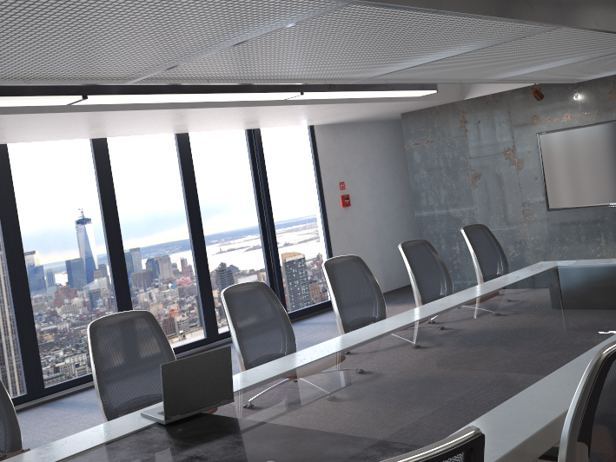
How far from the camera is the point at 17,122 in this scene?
19.4ft

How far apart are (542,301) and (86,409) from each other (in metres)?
4.19

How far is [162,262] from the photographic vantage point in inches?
343

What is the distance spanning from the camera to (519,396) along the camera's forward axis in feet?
10.4

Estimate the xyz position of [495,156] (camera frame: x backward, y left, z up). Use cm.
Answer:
(-984, -237, 94)

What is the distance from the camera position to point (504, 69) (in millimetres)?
5300

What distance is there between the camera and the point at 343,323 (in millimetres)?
5498

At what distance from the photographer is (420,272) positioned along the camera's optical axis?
612 centimetres

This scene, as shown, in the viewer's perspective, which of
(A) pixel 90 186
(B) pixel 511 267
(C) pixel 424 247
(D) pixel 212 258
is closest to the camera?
(C) pixel 424 247

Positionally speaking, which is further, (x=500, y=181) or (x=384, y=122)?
(x=384, y=122)

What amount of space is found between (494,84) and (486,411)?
288 inches

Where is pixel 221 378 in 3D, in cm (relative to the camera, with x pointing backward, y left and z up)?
(-359, 41, -68)

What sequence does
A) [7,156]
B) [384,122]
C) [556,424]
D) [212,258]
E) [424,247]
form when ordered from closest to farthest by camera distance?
[556,424] < [424,247] < [7,156] < [212,258] < [384,122]

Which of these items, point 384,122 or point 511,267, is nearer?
point 511,267

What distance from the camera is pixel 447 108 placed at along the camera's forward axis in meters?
10.2

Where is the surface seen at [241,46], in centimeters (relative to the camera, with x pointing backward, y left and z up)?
(-310, 27, 75)

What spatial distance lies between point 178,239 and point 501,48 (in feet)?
17.7

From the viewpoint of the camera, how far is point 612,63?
606 centimetres

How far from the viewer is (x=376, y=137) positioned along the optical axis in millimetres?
11681

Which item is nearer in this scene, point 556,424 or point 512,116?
point 556,424

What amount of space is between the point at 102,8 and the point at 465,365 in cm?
244

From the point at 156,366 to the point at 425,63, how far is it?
7.37ft

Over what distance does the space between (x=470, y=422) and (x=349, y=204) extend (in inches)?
322
